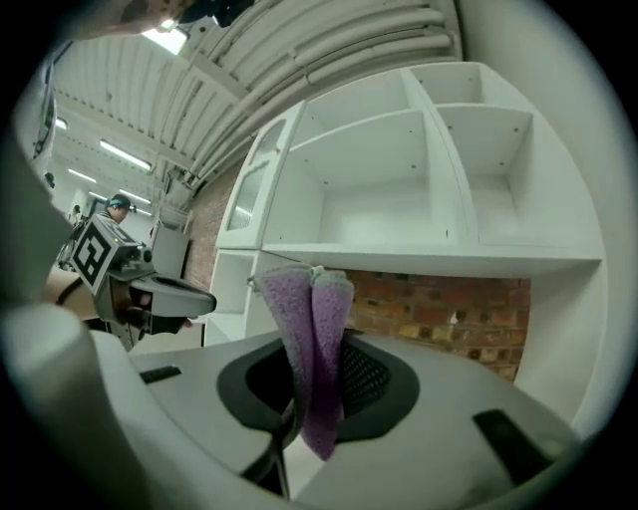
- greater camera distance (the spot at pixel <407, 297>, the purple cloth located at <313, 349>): spot at pixel <407, 297>
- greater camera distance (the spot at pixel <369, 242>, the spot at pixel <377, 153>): spot at pixel <369, 242>
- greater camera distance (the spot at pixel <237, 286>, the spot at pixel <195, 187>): spot at pixel <195, 187>
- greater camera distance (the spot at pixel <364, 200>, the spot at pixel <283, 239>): spot at pixel <364, 200>
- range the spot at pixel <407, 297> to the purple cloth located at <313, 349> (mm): 461
